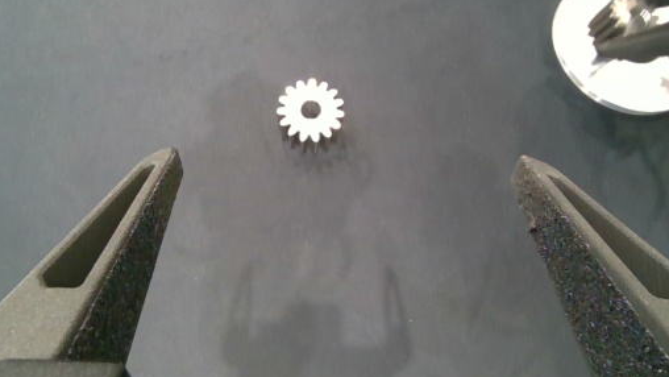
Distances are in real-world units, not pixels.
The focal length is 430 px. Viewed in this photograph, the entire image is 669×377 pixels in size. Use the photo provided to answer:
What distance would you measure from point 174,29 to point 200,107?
0.077 metres

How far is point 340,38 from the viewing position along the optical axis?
14.53 inches

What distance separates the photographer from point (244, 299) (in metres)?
0.314

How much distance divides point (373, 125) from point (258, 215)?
11.8cm

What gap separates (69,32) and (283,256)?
0.265 metres

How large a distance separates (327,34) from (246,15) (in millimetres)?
73

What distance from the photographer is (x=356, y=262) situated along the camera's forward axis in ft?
1.072

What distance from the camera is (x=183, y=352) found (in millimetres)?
302

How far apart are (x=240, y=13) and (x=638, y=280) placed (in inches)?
13.98

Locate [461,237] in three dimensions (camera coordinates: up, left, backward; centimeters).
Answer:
(-3.8, -9.8, -33.8)

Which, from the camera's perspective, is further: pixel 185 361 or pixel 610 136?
pixel 610 136

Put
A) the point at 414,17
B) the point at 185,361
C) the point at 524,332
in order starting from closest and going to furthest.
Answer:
1. the point at 185,361
2. the point at 524,332
3. the point at 414,17

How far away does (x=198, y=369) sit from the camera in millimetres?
300

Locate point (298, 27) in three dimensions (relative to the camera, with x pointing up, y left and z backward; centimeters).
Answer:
(14.1, 3.2, -36.8)

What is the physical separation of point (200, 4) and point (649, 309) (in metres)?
0.382

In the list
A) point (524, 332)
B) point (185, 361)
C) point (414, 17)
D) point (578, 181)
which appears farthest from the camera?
point (414, 17)

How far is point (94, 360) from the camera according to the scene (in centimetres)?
7.2

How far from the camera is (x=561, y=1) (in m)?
0.389

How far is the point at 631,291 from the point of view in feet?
0.267

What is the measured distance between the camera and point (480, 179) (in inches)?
13.78

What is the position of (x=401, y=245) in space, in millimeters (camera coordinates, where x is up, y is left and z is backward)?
(-44, -50, -332)

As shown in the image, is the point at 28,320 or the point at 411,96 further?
the point at 411,96
